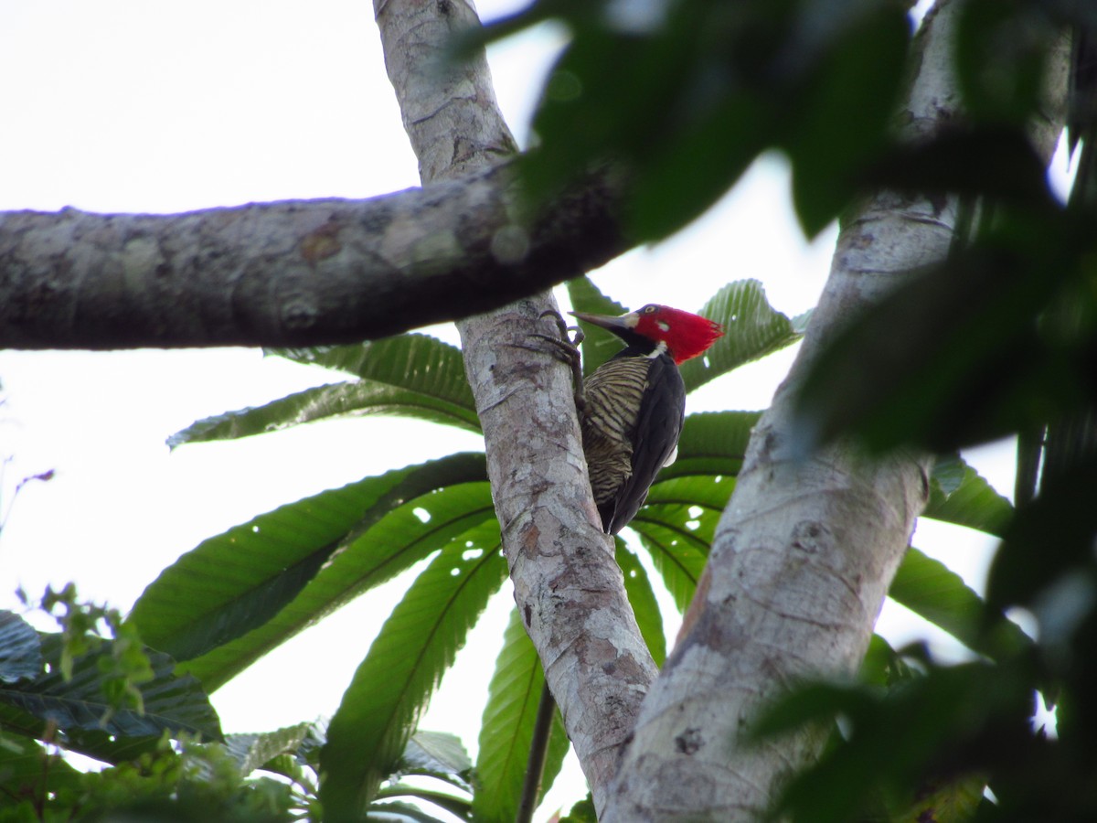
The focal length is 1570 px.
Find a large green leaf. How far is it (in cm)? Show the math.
Pixel: (280, 561)
Endpoints: (142, 637), (481, 456)
Apparent span = √((481 − 142)² + (637 − 456)²) = 384 px
Real span ≈ 37.3 cm
Distance from the camera = focal length × real span / apparent span = 1570 × 37.3 / 384 = 152.5 cm
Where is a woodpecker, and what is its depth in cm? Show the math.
Pixel: (636, 405)
Endpoints: (603, 528), (665, 306)
Apparent span = √((665 − 603)² + (528 − 306)²) = 230 px
Real span ≈ 26.2 cm
Distance from the camera = focal length × real span / apparent span = 1570 × 26.2 / 230 = 178.8 cm
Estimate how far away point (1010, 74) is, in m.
0.761
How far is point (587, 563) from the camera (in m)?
1.230
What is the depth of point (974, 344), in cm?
75.0
